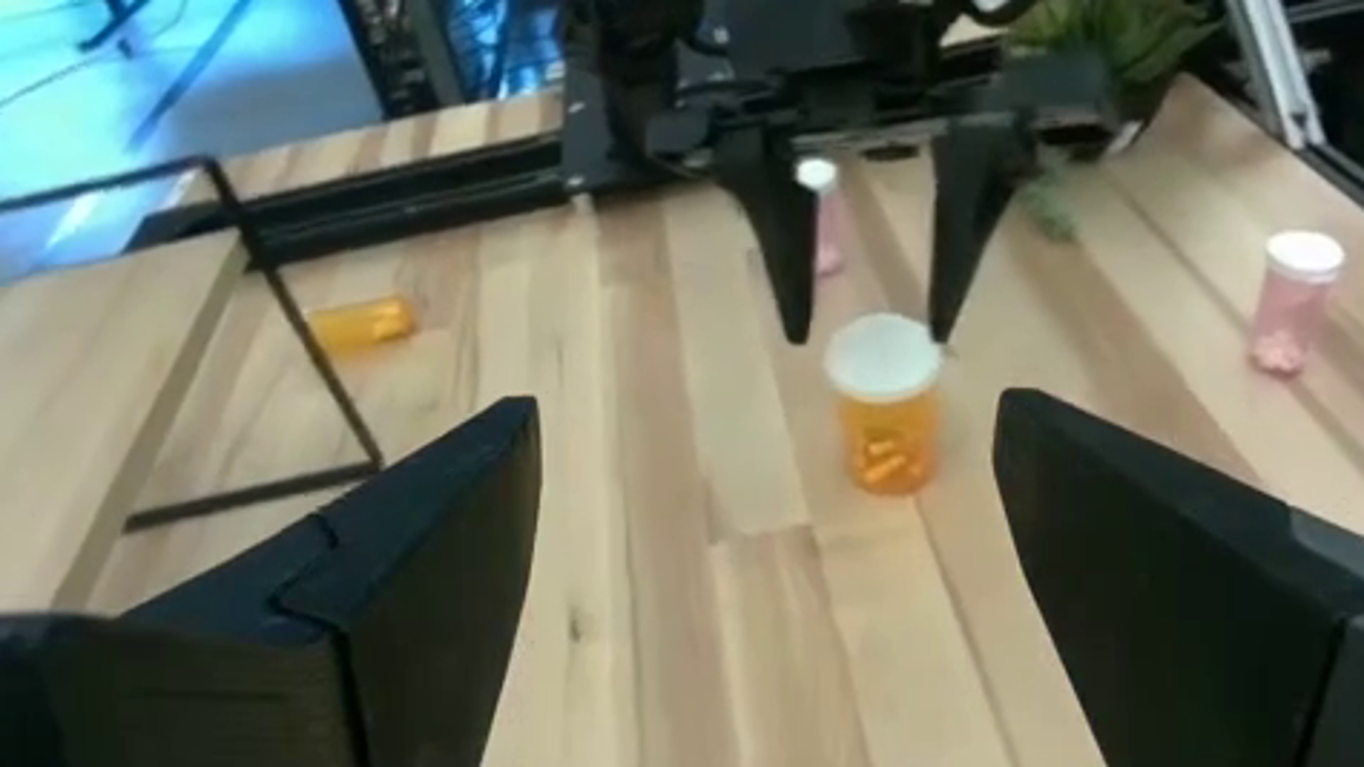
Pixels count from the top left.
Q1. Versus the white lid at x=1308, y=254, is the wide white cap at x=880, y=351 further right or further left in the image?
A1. Left.

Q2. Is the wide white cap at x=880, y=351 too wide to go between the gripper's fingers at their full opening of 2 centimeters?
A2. Yes.

